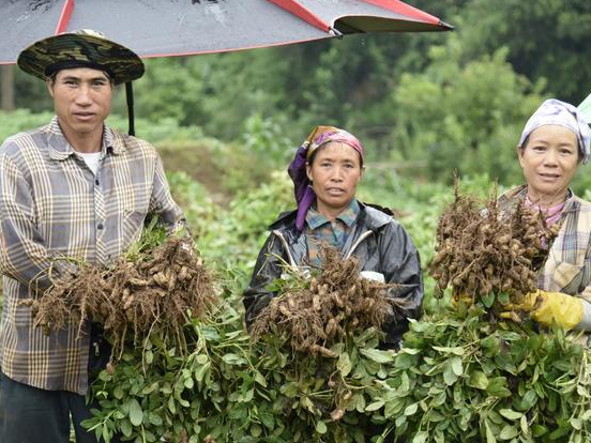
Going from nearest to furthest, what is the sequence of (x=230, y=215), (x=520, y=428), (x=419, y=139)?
(x=520, y=428) < (x=230, y=215) < (x=419, y=139)

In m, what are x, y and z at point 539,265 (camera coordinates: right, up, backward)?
(0.78, -0.14, -2.92)

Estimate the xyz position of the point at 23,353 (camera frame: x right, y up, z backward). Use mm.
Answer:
(-948, -460, -3188)

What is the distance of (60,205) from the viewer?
3.16 m

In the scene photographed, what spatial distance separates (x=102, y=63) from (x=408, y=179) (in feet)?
45.9

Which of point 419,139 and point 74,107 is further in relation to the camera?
point 419,139

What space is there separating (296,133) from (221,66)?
5590mm

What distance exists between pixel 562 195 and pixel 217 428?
1.47 m

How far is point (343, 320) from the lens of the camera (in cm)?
300

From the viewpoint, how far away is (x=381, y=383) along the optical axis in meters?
3.04

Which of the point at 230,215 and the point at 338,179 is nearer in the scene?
the point at 338,179

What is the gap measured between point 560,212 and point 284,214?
1027 mm

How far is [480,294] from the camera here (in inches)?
114

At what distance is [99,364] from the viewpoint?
10.7 ft

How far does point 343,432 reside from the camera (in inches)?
123

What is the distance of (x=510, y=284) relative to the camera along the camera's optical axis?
2.82 metres

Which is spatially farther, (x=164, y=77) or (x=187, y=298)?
(x=164, y=77)

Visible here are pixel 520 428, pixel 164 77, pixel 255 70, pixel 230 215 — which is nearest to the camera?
pixel 520 428

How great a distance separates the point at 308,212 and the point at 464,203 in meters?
0.67

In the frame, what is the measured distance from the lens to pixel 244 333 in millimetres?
3309

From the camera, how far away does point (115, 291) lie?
2909mm

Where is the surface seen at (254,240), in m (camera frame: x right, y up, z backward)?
(-0.32, -0.15, -7.21)

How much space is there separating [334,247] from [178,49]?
3.05 feet
